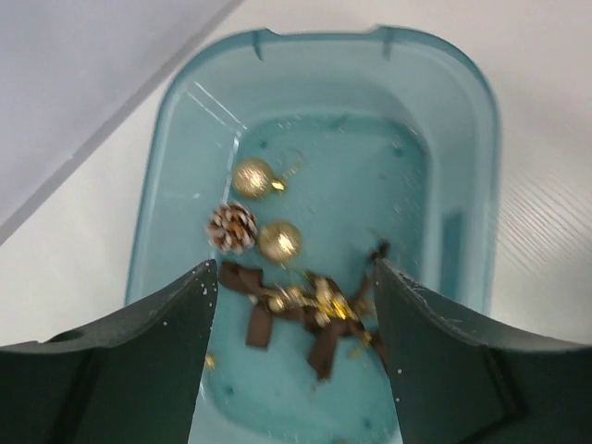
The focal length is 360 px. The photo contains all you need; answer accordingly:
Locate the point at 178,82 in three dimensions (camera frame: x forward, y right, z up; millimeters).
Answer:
(287, -96, 113)

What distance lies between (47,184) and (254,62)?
30.1cm

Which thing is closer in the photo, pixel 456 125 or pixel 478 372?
pixel 478 372

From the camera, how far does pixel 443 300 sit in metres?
0.100

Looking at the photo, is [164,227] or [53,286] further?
[53,286]

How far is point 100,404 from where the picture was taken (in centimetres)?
6.2

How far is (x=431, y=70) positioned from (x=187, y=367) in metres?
0.247

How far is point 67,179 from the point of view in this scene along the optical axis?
0.409 metres

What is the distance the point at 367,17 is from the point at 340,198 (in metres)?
0.177

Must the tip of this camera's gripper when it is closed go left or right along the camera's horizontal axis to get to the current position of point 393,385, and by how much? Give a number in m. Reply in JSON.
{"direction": "right", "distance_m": 0.033}

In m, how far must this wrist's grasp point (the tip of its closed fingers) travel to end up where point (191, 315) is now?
0.050

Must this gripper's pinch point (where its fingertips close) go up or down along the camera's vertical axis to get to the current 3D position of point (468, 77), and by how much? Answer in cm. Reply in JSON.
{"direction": "up", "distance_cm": 11.5}

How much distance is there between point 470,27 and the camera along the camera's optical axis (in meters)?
0.318

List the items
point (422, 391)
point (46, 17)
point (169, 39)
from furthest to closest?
point (169, 39)
point (46, 17)
point (422, 391)

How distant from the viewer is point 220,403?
33.4 centimetres

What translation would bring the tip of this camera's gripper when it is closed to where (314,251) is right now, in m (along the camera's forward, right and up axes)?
(0.178, 0.015, -0.006)

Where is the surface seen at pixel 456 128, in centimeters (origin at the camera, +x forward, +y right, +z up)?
(25.5, 11.2, 6.9)

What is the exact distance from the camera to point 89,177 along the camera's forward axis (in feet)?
1.314

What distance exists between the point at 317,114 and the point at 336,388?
24.8 centimetres

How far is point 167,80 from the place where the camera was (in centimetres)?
39.2

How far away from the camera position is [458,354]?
0.232 ft

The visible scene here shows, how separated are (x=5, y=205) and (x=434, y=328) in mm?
498

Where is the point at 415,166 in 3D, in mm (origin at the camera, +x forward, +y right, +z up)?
(317, 102, 52)

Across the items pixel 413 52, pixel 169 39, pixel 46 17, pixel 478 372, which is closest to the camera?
pixel 478 372

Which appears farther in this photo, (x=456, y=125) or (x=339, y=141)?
(x=339, y=141)

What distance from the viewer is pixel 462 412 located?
6.9 cm

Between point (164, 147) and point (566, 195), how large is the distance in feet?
1.065
